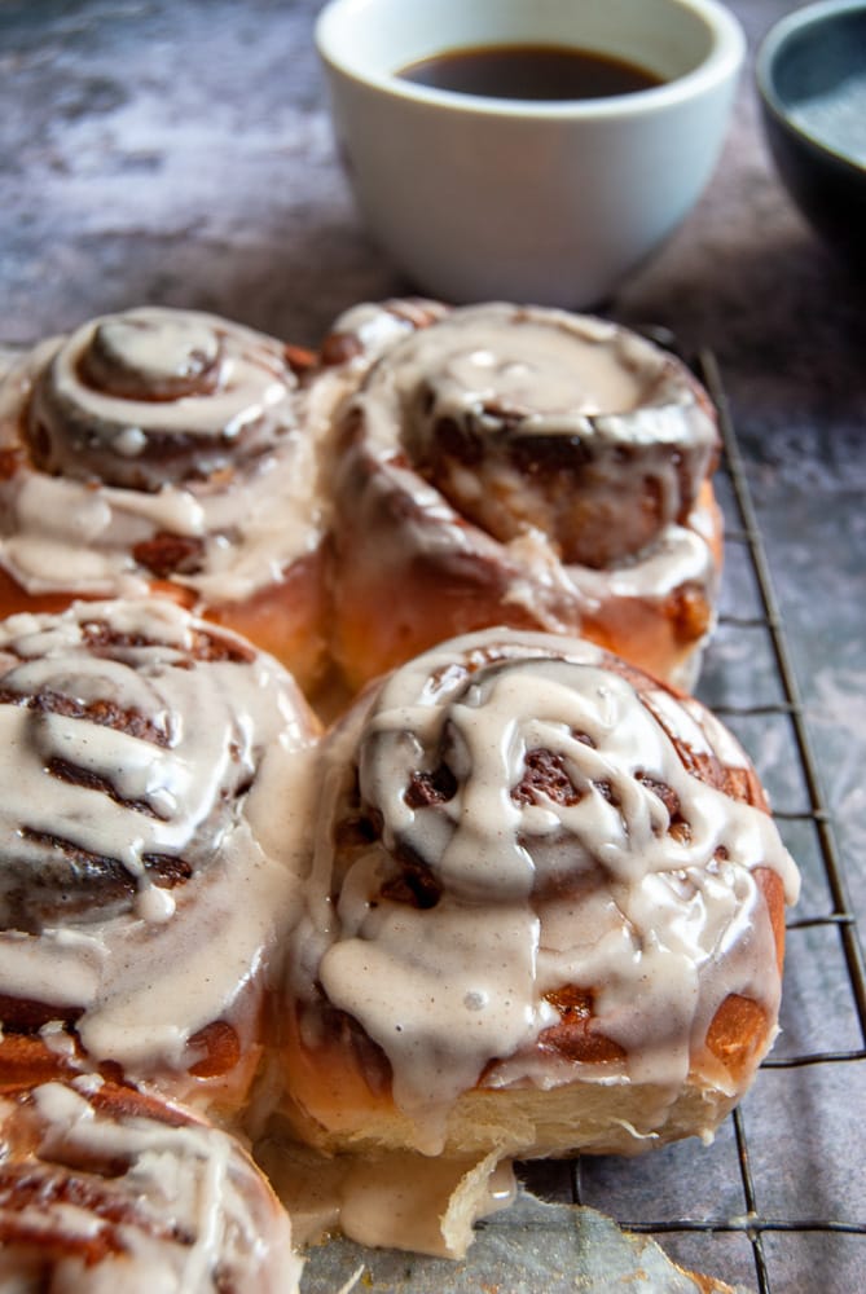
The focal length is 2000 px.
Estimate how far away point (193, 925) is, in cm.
33.2
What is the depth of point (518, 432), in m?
0.394
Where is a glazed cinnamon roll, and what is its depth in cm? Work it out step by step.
Position in the image: (533, 912)
Opposite edges: (444, 1153), (623, 664)
Span in the image = sqrt((623 - 444)^2 + (1153 - 664)^2) = 521 px
Real span: about 8.7 cm
Distance from the camera = focal length * real span / span in the image = 2000 * 8.7 / 521 = 33.4 cm
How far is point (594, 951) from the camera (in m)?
0.330
